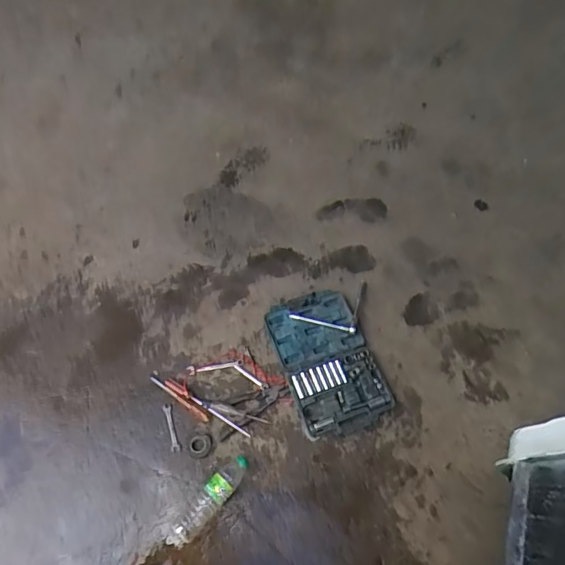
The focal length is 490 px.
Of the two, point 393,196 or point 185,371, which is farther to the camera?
point 393,196

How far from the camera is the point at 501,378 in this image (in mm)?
1294

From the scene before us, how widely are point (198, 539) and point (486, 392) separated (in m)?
0.796

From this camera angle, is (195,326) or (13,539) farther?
(195,326)

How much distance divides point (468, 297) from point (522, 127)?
738 millimetres

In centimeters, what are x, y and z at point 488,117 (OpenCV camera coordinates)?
(73.6, -59.0, 176.3)

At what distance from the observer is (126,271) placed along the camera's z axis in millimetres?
1488

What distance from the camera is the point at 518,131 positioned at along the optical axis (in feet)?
5.618

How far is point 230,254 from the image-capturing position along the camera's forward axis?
57.68 inches

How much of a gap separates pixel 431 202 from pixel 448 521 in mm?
901

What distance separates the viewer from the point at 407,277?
1.442 meters

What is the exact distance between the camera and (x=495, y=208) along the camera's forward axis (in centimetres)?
154.9

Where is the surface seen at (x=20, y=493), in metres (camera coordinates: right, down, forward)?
(-0.616, 0.495, 1.161)

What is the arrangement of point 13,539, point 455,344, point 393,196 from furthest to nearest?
point 393,196 → point 455,344 → point 13,539

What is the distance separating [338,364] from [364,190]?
663mm

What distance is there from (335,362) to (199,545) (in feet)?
1.760

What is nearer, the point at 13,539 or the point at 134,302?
the point at 13,539

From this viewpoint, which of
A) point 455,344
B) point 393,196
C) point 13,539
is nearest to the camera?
point 13,539

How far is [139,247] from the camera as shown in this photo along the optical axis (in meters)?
1.533

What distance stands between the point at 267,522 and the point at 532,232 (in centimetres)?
112.4

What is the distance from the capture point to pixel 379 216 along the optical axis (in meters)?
1.529

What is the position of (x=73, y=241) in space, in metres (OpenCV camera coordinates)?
(-0.640, -0.127, 1.510)

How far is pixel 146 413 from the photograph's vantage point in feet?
4.140
